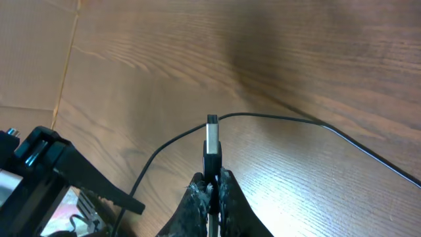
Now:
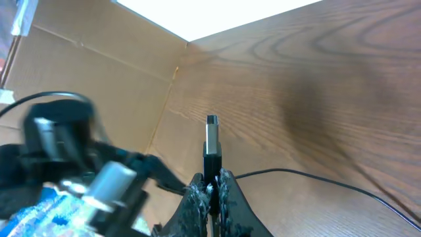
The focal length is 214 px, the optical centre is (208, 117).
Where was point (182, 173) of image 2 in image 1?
[107, 126]
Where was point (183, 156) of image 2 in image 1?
[105, 106]
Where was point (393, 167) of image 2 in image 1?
[343, 93]
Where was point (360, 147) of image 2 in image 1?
[311, 75]
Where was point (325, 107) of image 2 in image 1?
[274, 32]
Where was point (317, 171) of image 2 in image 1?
[265, 106]
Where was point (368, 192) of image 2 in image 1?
[318, 122]
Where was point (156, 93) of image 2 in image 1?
[57, 27]
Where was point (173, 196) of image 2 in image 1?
[100, 154]
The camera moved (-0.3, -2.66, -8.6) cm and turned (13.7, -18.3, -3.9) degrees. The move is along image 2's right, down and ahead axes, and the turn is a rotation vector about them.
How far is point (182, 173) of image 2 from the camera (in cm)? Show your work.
In image 1: (107, 126)
Lens distortion: small
Corrected for the turn = (107, 126) rotated by (-13.7, 18.3, 3.9) degrees = (178, 172)
Disparity in x = 178 - 182 = -4 px, too small to triangulate
Depth by eye ≈ 72.6 cm
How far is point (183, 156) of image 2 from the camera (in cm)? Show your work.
In image 1: (105, 106)
Lens distortion: small
Corrected for the turn = (105, 106) rotated by (-13.7, 18.3, 3.9) degrees = (179, 152)
Disparity in x = 179 - 183 = -4 px, too small to triangulate
Depth by eye ≈ 75.8 cm
